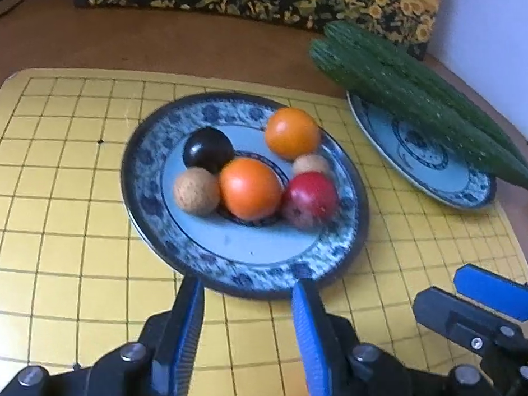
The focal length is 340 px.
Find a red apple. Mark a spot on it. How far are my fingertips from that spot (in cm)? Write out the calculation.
Where the fingertips would meet: at (245, 288), depth ≈ 13.1 cm
Red apple: at (311, 196), depth ≈ 17.6 cm
Ahead = object depth - fingertip depth = 17.6 - 13.1 = 4.5 cm
Right of the fingertips ≈ 3.4 cm
Down from the fingertips ≈ -3.6 cm
Total distance = √(ahead² + right² + down²) = √(4.5² + 3.4² + (-3.6)²) = 6.7 cm
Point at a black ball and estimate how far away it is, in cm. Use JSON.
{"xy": [208, 148], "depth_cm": 18.4}
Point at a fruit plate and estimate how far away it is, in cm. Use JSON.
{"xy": [236, 257], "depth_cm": 17.4}
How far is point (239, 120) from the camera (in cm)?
23.4
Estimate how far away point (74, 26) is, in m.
0.278
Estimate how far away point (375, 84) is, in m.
0.250
